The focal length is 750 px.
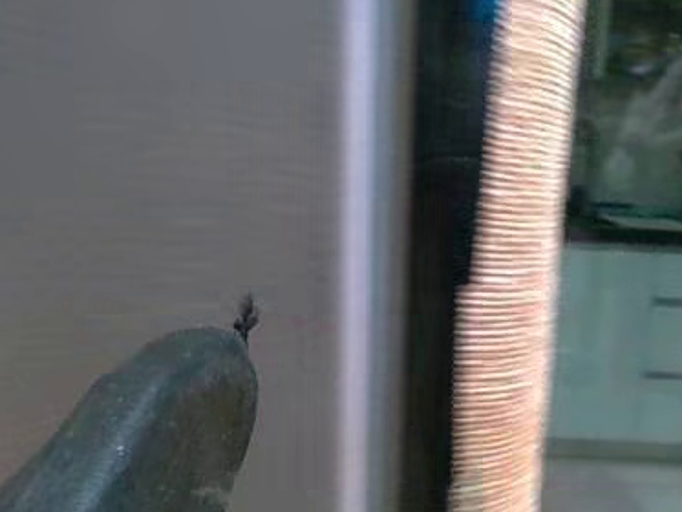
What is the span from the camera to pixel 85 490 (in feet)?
0.197

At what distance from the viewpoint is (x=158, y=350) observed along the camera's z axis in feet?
0.274

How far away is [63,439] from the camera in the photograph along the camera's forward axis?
6.8 centimetres

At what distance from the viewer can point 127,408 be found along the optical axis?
7.0 cm

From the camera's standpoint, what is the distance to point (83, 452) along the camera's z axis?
6.4 cm
